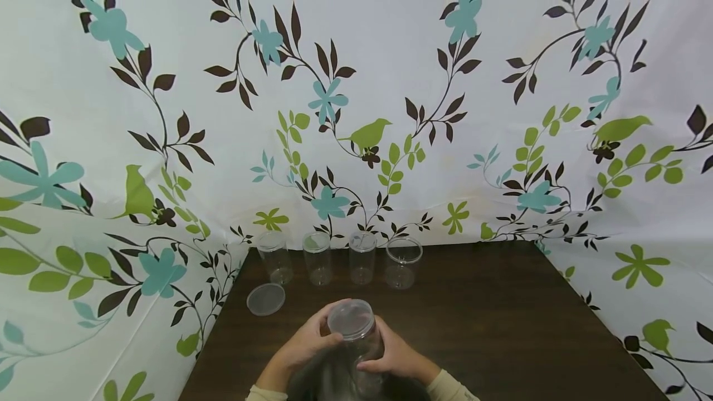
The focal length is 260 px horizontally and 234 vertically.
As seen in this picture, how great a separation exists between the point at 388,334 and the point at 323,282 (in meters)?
0.34

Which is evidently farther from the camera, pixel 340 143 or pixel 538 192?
pixel 538 192

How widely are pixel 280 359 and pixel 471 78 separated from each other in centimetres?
65.2

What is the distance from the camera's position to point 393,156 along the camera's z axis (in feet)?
1.90

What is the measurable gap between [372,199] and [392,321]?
366 mm

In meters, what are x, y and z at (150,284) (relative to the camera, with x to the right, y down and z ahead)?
(-0.371, 0.165, 0.452)

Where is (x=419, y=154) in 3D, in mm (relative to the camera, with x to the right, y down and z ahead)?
(139, -119, 597)

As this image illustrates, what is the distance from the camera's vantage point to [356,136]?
0.55 meters

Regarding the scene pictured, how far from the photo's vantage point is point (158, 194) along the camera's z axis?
43.1 cm

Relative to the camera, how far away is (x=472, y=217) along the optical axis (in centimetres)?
80.4

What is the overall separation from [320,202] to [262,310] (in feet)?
1.17

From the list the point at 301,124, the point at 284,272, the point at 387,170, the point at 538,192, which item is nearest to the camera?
the point at 301,124

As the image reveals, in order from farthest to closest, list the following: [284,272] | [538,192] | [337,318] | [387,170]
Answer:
[284,272] > [538,192] > [387,170] > [337,318]

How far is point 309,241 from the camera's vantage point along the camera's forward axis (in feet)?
2.63

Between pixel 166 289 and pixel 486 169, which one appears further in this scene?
pixel 486 169

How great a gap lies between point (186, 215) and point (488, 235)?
85.3 cm

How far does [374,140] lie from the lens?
0.55m

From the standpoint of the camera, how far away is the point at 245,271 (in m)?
0.79

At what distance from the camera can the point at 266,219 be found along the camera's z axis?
75.3cm

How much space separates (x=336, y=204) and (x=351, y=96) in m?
0.31

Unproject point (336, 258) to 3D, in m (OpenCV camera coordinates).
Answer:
(-0.069, 0.192, 0.753)

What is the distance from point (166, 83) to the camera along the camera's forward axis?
1.384 feet

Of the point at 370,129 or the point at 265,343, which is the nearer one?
the point at 370,129
